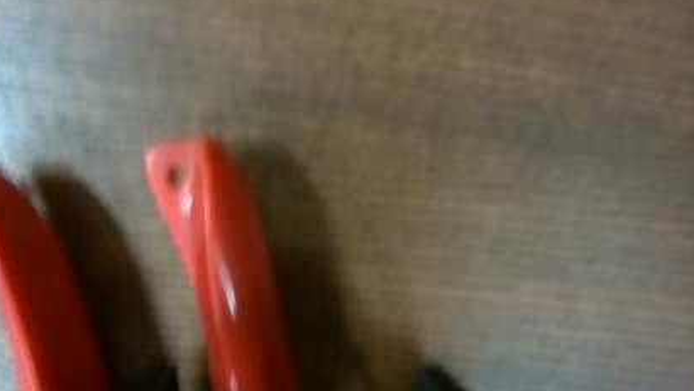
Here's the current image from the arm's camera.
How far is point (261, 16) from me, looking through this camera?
97 millimeters
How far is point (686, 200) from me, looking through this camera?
103 millimeters
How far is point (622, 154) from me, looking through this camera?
102 millimeters
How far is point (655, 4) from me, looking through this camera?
99 millimeters
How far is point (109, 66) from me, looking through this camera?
97 millimeters
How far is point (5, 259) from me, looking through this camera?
85 millimeters
